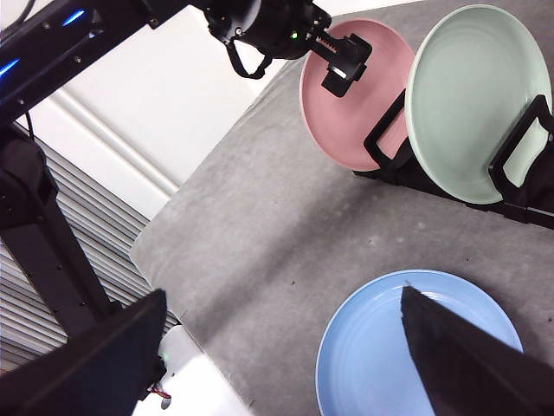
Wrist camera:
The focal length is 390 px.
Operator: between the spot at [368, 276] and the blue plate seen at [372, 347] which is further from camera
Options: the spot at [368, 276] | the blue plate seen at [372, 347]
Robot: the spot at [368, 276]
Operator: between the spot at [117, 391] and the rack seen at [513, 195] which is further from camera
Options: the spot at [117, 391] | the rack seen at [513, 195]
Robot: the rack seen at [513, 195]
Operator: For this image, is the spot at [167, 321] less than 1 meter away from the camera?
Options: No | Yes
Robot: Yes
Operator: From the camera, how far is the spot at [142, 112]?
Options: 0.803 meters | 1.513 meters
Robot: 1.513 meters
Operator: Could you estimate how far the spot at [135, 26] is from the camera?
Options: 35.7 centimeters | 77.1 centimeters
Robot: 35.7 centimeters
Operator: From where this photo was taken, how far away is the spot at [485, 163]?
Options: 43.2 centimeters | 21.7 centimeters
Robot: 43.2 centimeters
